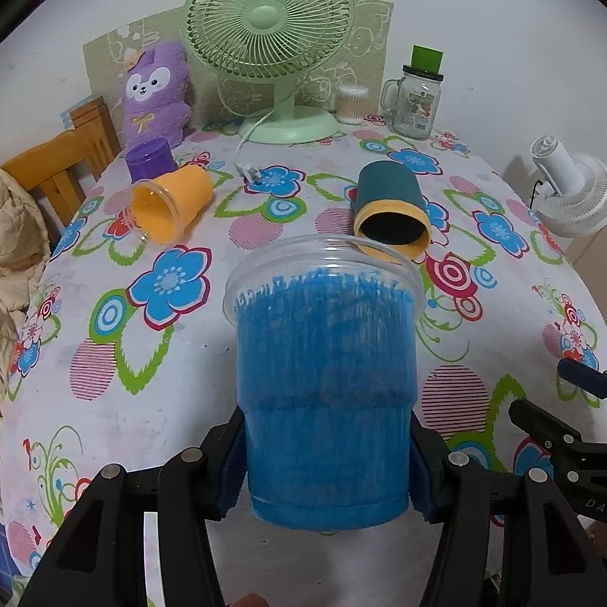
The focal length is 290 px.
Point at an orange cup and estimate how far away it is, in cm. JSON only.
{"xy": [173, 203], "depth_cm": 20.9}
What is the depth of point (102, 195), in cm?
31.2
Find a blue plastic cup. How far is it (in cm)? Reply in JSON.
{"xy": [323, 383], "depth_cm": 7.9}
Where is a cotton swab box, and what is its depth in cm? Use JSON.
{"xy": [351, 103], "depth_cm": 40.2}
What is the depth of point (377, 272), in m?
0.090
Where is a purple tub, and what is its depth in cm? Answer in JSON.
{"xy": [152, 159], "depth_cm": 22.8}
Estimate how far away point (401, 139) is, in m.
0.415
